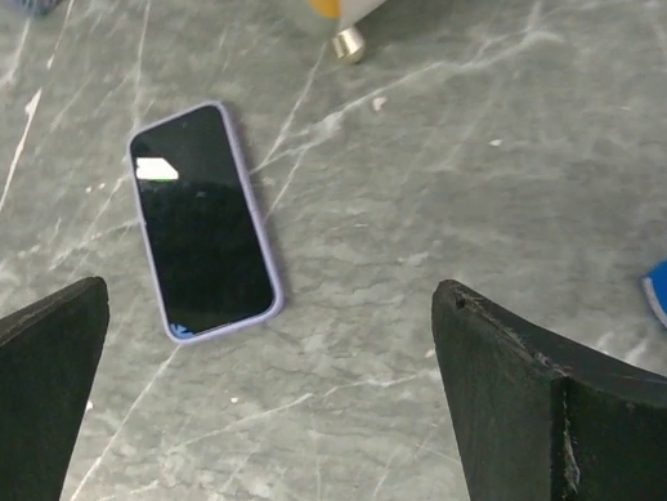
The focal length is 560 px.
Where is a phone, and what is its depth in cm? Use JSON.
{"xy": [214, 271], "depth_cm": 34.3}
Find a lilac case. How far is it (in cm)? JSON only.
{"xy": [233, 326], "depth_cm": 33.3}
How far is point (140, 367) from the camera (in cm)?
35.0
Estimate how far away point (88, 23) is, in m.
0.434
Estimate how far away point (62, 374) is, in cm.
12.1
